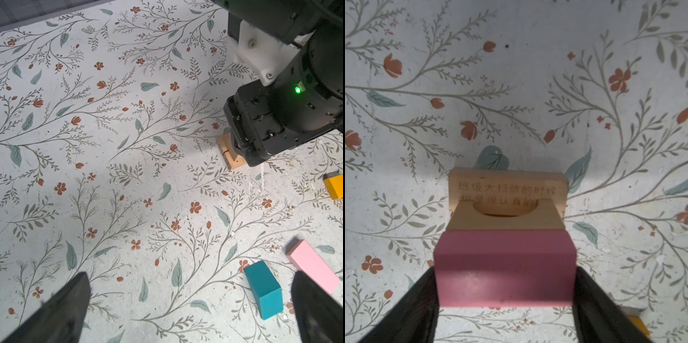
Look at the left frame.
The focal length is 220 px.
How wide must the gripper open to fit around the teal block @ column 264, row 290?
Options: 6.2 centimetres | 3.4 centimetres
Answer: 3.4 centimetres
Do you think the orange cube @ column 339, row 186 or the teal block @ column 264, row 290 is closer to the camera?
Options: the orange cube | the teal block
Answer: the teal block
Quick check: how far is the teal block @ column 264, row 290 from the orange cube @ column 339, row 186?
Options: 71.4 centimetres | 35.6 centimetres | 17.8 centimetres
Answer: 17.8 centimetres
